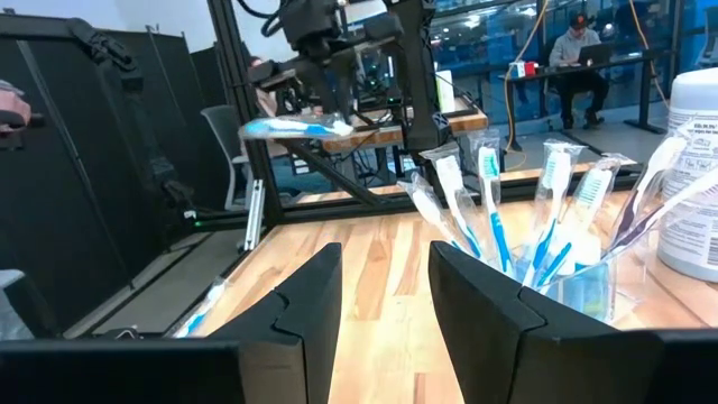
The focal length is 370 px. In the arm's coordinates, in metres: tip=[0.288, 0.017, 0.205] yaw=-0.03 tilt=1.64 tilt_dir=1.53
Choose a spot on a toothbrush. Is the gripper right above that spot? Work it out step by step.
Toothbrush: pixel (487, 153)
Where the gripper would land: below the picture
Offset right in the picture: about 0.108 m
Offset up in the picture: about 0.243 m
Picture right, in the arm's axes = (cos(yaw), sin(yaw)) = (cos(-0.03), sin(-0.03)) = (1.000, -0.030)
Picture up, in the arm's axes = (-sin(yaw), cos(yaw)) = (0.030, 1.000)
Move = offset right * picture right + offset up * picture up = 0.108 * (1.000, -0.030) + 0.243 * (0.030, 1.000) = (0.115, 0.240) m
Target = tip + move = (0.288, 0.017) + (0.115, 0.240) = (0.403, 0.257) m
Length of the move = sqrt(0.115^2 + 0.240^2) = 0.266 m
Lined up (within 0.02 m)? 0.266 >= 0.02, so no
